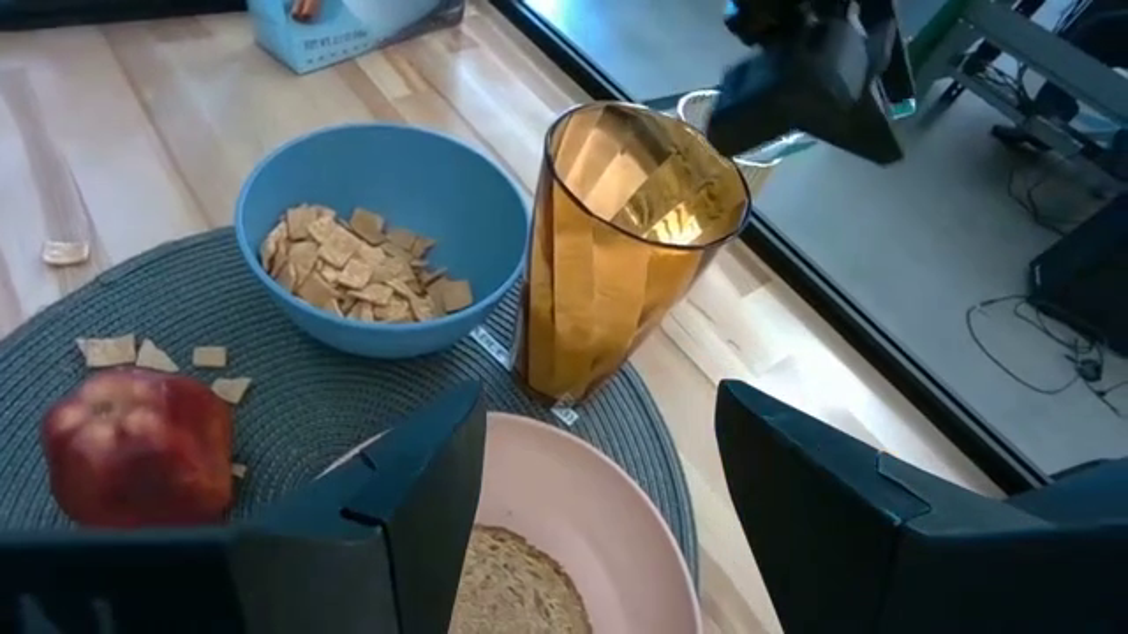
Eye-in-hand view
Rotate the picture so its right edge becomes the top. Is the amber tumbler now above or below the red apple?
Above.
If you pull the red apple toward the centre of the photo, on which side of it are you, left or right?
Right.
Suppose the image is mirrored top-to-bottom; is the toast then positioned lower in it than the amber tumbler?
No.
